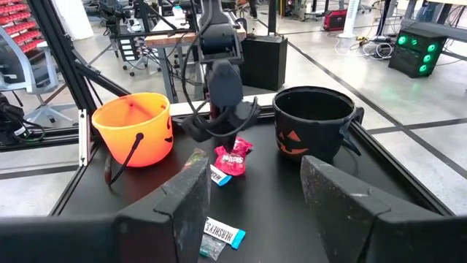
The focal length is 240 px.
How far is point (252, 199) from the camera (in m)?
0.483
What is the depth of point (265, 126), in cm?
70.1
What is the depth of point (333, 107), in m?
0.581
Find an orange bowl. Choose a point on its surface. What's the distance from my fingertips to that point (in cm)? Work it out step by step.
Where the fingertips would meet: pixel (255, 170), depth ~ 10.9 cm
Orange bowl: pixel (139, 127), depth ~ 49.4 cm
Ahead = object depth - fingertip depth = 49.4 - 10.9 = 38.5 cm
Right of the fingertips ~ -20.3 cm
Down from the fingertips ~ -2.4 cm
Distance = sqrt(ahead**2 + right**2 + down**2) = sqrt(38.5**2 + (-20.3)**2 + (-2.4)**2) = 43.6 cm
